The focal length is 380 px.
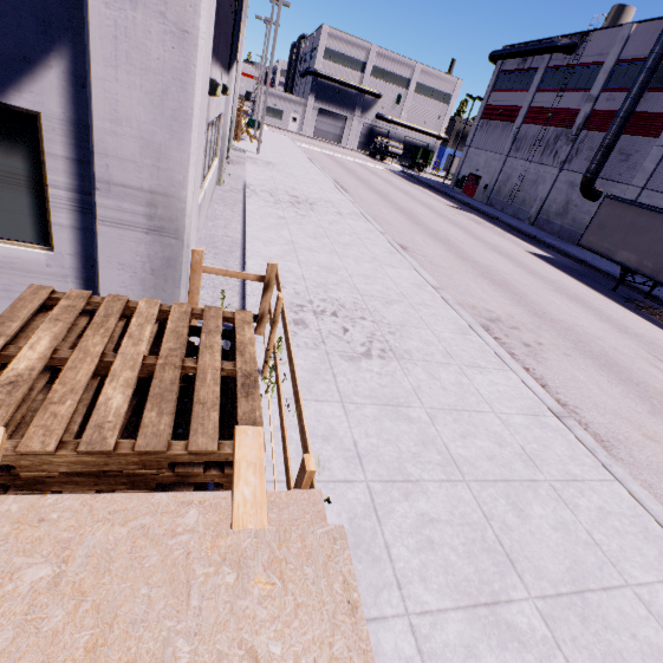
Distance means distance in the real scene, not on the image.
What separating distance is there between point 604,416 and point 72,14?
953 centimetres

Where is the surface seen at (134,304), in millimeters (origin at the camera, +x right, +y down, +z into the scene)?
(-1892, -259, 3715)

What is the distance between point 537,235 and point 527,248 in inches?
249

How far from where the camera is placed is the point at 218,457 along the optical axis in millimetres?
2483

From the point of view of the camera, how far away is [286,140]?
42.1 m

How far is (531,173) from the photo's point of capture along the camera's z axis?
3472cm

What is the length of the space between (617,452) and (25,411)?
25.7 feet

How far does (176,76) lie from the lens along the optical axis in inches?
148

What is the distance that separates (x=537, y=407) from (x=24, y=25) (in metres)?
7.89

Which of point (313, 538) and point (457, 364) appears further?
point (457, 364)

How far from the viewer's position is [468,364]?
6911mm

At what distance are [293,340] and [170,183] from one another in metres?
2.80

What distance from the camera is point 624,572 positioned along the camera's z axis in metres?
3.77

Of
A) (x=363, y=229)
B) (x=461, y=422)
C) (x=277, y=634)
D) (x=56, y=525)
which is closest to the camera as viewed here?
(x=277, y=634)

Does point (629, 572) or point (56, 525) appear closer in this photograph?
point (56, 525)

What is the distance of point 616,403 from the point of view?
7683 millimetres

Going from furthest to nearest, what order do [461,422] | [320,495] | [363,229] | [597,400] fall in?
1. [363,229]
2. [597,400]
3. [461,422]
4. [320,495]

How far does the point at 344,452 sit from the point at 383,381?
170cm

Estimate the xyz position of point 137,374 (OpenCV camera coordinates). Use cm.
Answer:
(-144, 32, 287)

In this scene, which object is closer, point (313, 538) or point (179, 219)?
point (313, 538)

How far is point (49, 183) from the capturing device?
4225mm

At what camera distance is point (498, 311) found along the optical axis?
35.7 ft

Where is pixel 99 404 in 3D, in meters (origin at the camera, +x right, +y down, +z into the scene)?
(-1.50, 0.48, 2.52)
